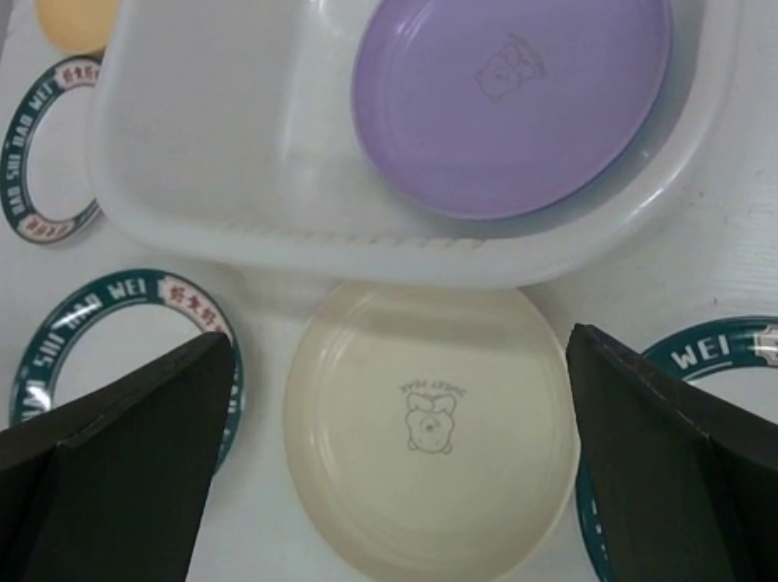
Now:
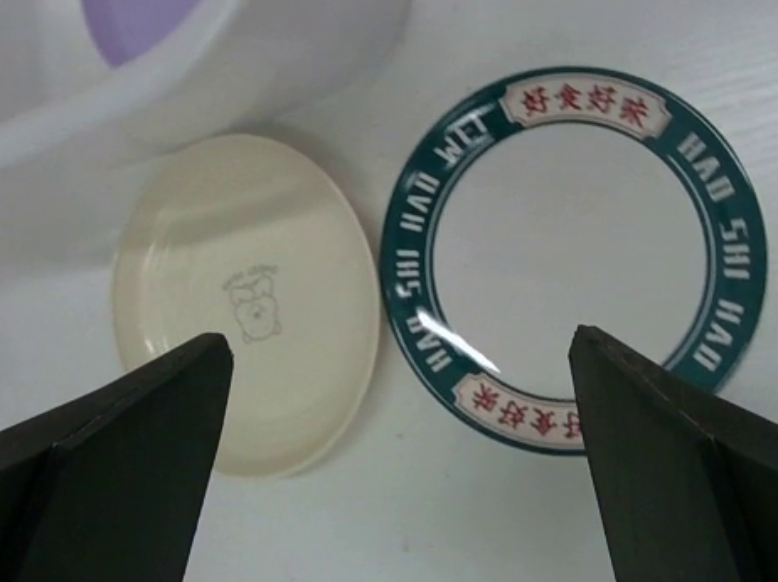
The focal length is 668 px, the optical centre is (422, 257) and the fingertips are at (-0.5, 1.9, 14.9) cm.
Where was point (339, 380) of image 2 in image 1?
[499, 522]
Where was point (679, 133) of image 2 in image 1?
out of view
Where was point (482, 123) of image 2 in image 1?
[727, 345]
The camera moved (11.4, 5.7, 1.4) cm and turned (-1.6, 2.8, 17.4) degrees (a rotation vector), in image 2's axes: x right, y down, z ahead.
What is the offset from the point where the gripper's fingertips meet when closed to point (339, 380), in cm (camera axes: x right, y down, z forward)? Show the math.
In image 1: (499, 522)
Lens distortion: small
Corrected for the turn = (499, 522) rotated by (1.6, -2.8, -17.4) degrees = (537, 470)
Parallax in x = 537 − 339 = 198 px
Pixels from centre = 537 − 422 = 115 px
Depth = (focal length × move right − pixels from centre × move ahead) ÷ parallax = (668 × 11.4 − 115 × 1.4) ÷ 198 = (7615.2 − 161) ÷ 198 = 7454.2 ÷ 198 = 37.6 cm
Right of the camera = (x − centre x) × depth ÷ focal length = (339 − 422) × 37.6 ÷ 668 = -4.7 cm
Down from the camera = (y − centre y) × depth ÷ focal length = (380 − 257) × 37.6 ÷ 668 = 6.9 cm
Offset = (right, down, depth) − fingertips = (-4.7, 6.9, 37.6) − (-0.5, 1.9, 14.9) = (-4.2, 5.0, 22.7) cm
Would closing now pinch that exact spot? no
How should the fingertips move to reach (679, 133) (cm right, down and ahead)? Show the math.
In image 1: out of view, so can't triangulate
Depth ≈ 29.1 cm
Right of the camera = (x − centre x) × depth ÷ focal length = (679 − 422) × 29.1 ÷ 668 = 11.2 cm
Down from the camera = (y − centre y) × depth ÷ focal length = (133 − 257) × 29.1 ÷ 668 = -5.4 cm
Offset = (right, down, depth) − fingertips = (11.2, -5.4, 29.1) − (-0.5, 1.9, 14.9) = (11.7, -7.3, 14.2) cm
Would closing now pinch that exact spot? no
